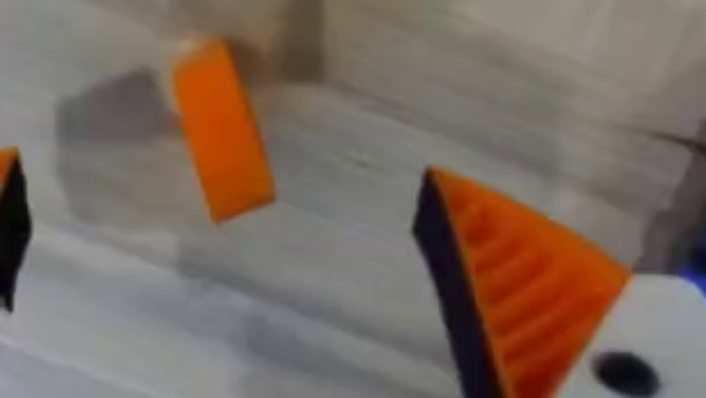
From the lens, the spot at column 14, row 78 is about 29.7 centimetres away.
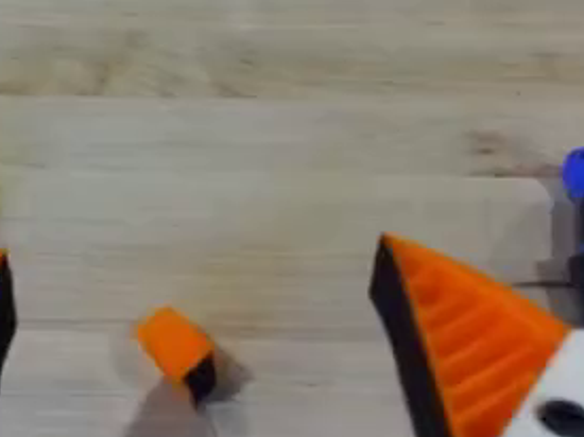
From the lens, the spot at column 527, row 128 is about 44.5 centimetres away.
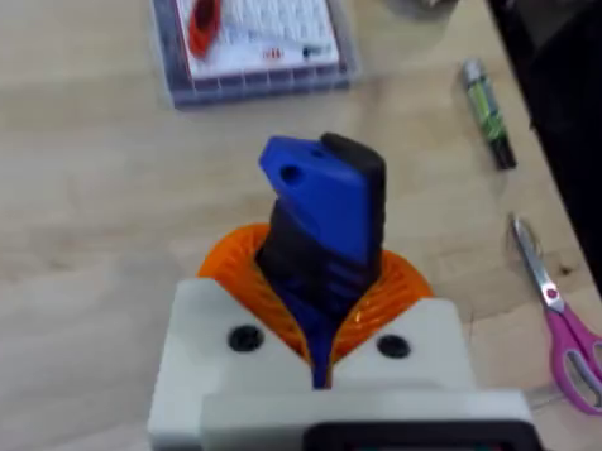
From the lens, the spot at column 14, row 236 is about 42.0 centimetres away.
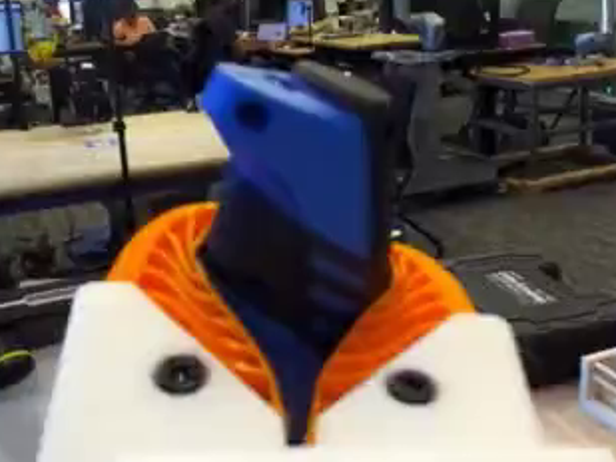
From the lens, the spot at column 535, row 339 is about 76.8 centimetres away.
